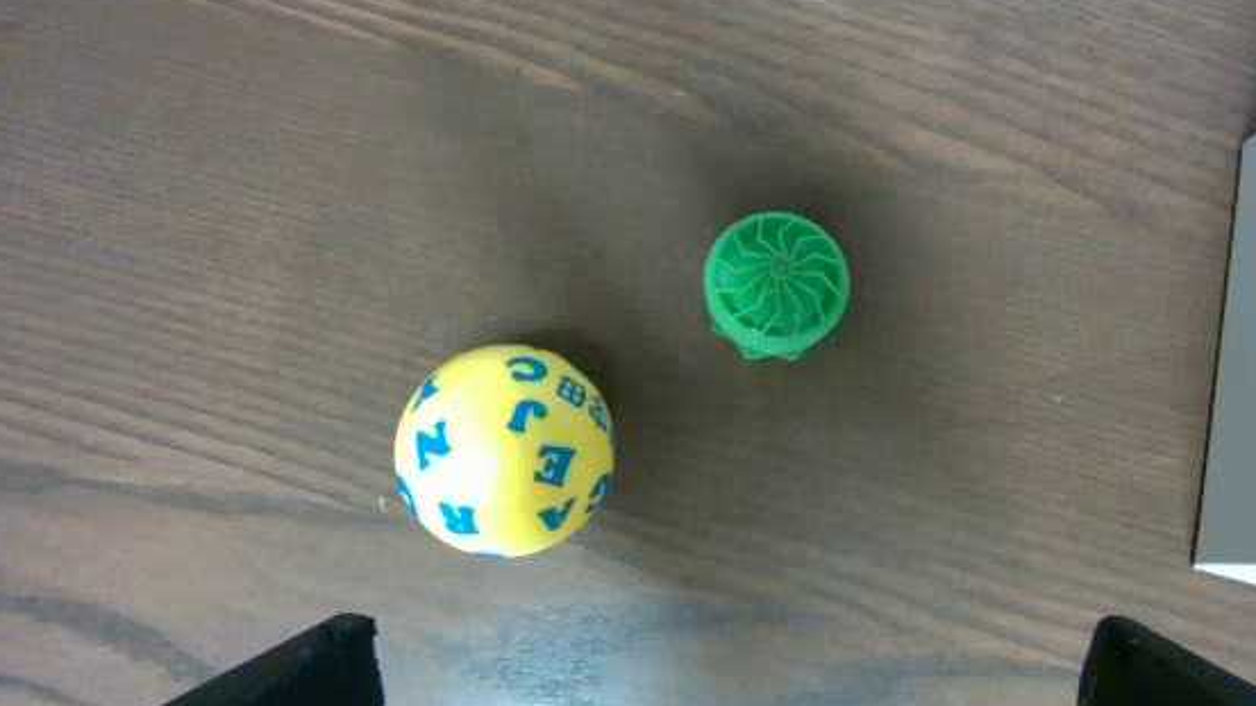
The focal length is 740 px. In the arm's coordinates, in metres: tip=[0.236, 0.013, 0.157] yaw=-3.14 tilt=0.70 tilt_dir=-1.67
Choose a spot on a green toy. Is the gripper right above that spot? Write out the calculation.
Green toy: pixel (777, 282)
Spot straight below the gripper: (676, 606)
Offset right in the picture ~ 0.031 m
Offset up in the picture ~ 0.110 m
Picture right, in the arm's axes = (cos(yaw), sin(yaw)) = (cos(-3.14), sin(-3.14)) = (-1.000, -0.002)
Picture up, in the arm's axes = (-sin(yaw), cos(yaw)) = (0.002, -1.000)
Move = offset right * picture right + offset up * picture up = 0.031 * (-1.000, -0.002) + 0.110 * (0.002, -1.000) = (-0.031, -0.110) m
Goal = tip + move = (0.236, 0.013) + (-0.031, -0.110) = (0.205, -0.097) m
Distance to move = sqrt((-0.031)**2 + (-0.110)**2) = 0.114 m
Lined up (within 0.02 m)? 0.114 >= 0.02, so no
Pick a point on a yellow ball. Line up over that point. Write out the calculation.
Yellow ball: pixel (505, 430)
Spot straight below the gripper: (676, 606)
Offset right in the picture ~ -0.050 m
Offset up in the picture ~ 0.049 m
Picture right, in the arm's axes = (cos(yaw), sin(yaw)) = (cos(-3.14), sin(-3.14)) = (-1.000, -0.002)
Picture up, in the arm's axes = (-sin(yaw), cos(yaw)) = (0.002, -1.000)
Move = offset right * picture right + offset up * picture up = -0.050 * (-1.000, -0.002) + 0.049 * (0.002, -1.000) = (0.050, -0.049) m
Goal = tip + move = (0.236, 0.013) + (0.050, -0.049) = (0.286, -0.036) m
Distance to move = sqrt(0.050**2 + (-0.049)**2) = 0.070 m
Lined up to begin with (within 0.02 m)? 0.070 >= 0.02, so no
